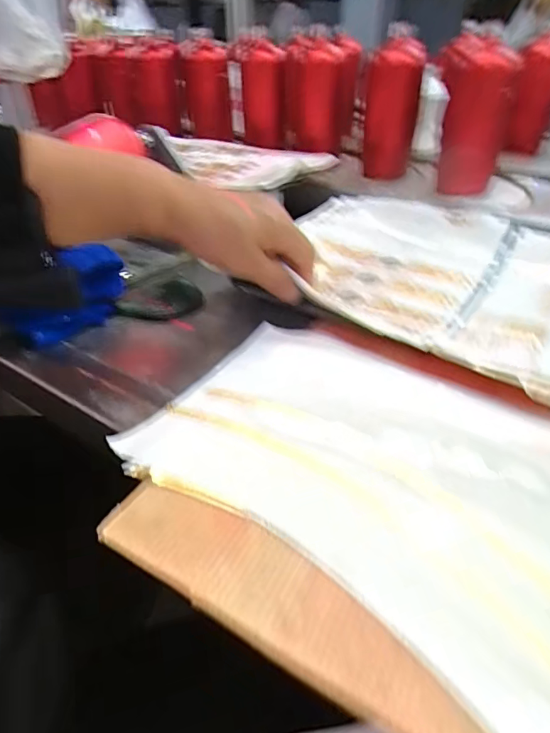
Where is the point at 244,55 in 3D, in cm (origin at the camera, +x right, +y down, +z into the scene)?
(-5.0, -50.4, 73.6)

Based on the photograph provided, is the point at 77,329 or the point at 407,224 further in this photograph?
the point at 407,224

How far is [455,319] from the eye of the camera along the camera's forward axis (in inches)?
15.24

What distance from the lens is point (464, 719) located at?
0.494ft

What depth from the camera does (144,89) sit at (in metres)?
0.919

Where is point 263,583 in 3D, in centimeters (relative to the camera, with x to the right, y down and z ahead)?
(-0.5, 9.1, 19.0)

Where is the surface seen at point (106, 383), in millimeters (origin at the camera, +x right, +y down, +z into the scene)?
(-116, 12, 314)

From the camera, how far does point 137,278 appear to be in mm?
453

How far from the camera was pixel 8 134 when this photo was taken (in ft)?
0.927

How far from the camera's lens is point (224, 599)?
0.181 metres

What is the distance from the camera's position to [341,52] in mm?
644

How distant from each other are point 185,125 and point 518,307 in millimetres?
806

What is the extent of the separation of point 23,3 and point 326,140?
0.493 meters

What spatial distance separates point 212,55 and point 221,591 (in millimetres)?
823

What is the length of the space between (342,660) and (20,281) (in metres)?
0.297

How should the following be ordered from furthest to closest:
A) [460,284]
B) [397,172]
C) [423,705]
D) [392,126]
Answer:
[397,172] → [392,126] → [460,284] → [423,705]

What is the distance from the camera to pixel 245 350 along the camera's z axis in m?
0.334

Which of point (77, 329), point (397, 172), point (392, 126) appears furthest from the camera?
point (397, 172)

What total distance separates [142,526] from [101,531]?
1.8 cm

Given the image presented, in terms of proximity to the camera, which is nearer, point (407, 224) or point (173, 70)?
point (407, 224)

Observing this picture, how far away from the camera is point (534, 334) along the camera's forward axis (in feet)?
1.213

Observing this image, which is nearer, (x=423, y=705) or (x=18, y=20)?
(x=423, y=705)

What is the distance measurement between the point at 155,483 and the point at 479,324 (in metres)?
0.292
